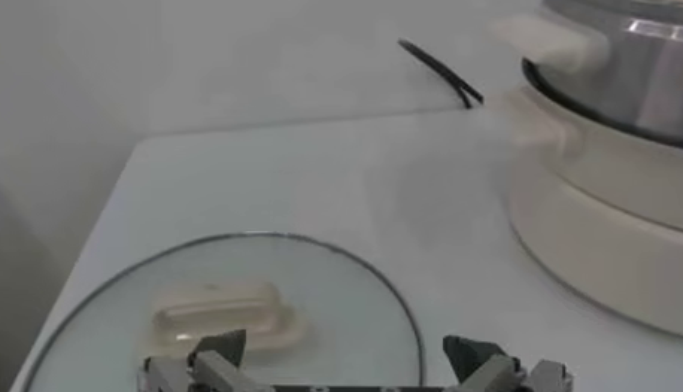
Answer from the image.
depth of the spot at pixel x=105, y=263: 18 in
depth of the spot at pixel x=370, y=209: 20 in
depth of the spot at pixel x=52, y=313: 15 in
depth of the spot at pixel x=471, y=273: 17 in
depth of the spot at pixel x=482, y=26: 25 in
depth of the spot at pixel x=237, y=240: 18 in
